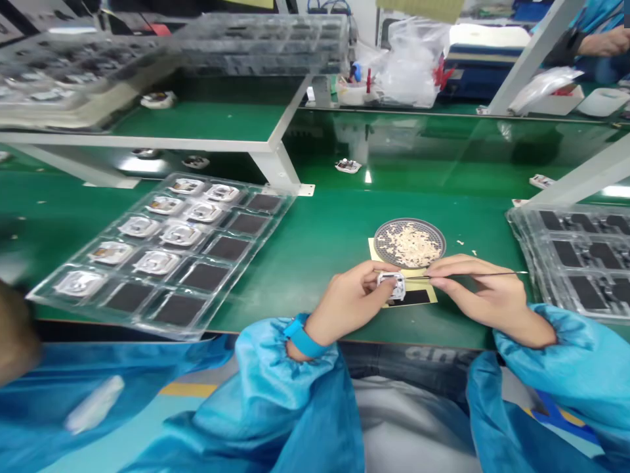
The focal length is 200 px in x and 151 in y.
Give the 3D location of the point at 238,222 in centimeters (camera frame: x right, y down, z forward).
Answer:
(-12.0, -3.0, 37.6)

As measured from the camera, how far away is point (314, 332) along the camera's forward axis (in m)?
0.23

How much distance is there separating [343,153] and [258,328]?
2.511ft

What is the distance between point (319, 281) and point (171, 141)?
1.063 feet

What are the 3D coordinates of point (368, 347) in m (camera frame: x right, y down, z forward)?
(0.111, 0.302, 0.409)

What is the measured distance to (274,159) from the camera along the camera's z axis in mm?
319

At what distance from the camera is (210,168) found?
0.78 m

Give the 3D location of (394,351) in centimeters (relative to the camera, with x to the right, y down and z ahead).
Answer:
(16.5, 31.7, 40.0)

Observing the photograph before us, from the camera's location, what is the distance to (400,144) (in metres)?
0.69

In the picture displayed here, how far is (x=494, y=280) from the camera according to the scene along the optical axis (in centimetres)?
16.6

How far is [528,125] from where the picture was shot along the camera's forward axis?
1.532ft

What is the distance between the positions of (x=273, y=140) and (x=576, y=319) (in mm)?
465

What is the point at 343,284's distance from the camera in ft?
0.80

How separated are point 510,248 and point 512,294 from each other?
0.19 metres

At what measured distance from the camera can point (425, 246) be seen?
0.30m

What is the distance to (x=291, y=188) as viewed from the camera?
37.8 cm

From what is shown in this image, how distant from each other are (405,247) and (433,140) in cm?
65.7
